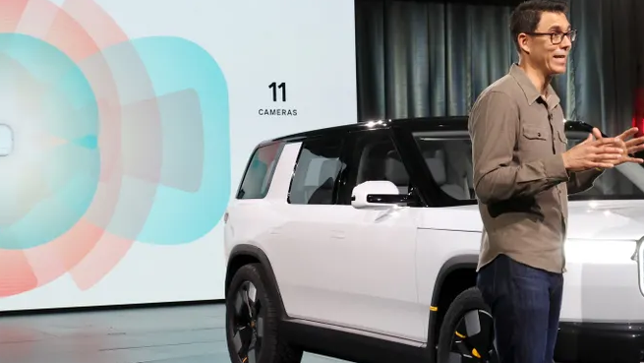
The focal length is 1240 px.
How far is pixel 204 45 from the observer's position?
12.8 metres

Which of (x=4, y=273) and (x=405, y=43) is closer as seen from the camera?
(x=4, y=273)

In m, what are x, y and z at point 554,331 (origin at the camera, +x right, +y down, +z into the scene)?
(0.72, 0.46, 3.80)

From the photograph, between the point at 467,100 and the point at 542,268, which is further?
the point at 467,100

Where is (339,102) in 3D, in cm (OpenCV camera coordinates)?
(19, -85, 1349)

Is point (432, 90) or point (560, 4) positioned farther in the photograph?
point (432, 90)

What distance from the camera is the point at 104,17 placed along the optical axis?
40.8ft

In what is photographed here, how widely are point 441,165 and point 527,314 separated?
196 cm

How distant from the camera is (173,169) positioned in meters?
12.6

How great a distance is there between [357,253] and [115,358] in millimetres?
3266

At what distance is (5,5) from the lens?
1204cm

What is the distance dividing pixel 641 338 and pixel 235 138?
28.9 ft

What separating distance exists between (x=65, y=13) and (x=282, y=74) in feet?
7.65

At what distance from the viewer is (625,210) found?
5.03 meters

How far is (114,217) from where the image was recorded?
12.4 m

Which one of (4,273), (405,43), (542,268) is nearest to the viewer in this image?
(542,268)

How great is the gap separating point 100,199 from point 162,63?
150 centimetres

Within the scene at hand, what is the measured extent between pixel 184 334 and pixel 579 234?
5.89 metres

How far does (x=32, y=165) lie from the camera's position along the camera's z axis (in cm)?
1207

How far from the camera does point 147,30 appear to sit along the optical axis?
1257 centimetres

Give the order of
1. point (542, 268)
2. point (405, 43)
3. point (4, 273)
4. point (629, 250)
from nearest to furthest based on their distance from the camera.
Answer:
point (542, 268), point (629, 250), point (4, 273), point (405, 43)

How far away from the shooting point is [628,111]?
617 inches

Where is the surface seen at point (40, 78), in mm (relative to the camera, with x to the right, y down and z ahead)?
(-2709, -994, 12130)
